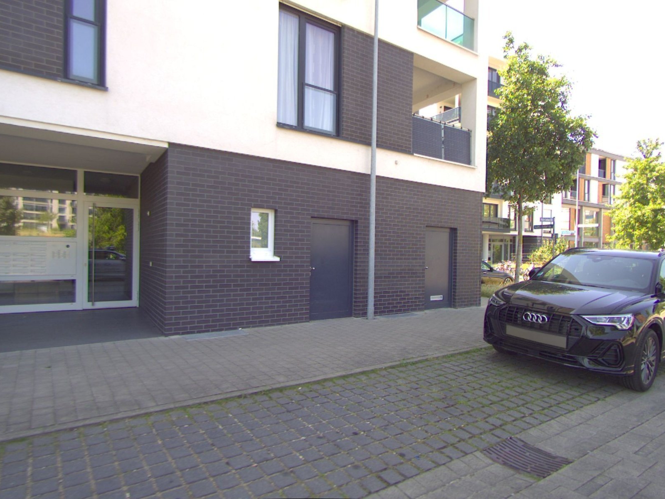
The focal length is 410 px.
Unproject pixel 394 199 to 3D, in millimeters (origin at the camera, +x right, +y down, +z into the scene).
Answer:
(1408, -1095, 9460)

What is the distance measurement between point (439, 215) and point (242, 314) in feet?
18.5

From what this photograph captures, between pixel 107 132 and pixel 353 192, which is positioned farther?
pixel 353 192

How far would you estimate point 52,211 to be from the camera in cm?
1171

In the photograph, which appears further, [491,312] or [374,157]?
[374,157]

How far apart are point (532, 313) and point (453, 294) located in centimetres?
571

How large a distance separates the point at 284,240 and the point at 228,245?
111 cm

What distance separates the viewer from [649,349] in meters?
5.11

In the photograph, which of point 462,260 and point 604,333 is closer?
point 604,333

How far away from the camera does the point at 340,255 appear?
869 centimetres

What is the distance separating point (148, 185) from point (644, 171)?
30199 mm

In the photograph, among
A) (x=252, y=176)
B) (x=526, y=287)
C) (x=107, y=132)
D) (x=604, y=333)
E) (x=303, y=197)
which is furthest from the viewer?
(x=303, y=197)

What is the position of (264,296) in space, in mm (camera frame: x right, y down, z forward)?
(-1259, 831, 7460)

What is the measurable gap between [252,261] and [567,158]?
12.9m

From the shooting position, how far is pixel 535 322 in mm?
5148

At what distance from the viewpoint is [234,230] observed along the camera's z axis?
7.13 m

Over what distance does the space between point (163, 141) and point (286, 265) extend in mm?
2962

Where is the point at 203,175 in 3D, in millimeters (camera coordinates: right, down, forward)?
(-2162, -1192, 6745)

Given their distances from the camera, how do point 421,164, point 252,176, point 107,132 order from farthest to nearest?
1. point 421,164
2. point 252,176
3. point 107,132

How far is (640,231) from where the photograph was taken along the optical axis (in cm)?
2574

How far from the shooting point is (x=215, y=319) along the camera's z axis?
691cm

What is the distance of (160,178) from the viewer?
6.55m

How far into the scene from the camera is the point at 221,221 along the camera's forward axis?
6926mm
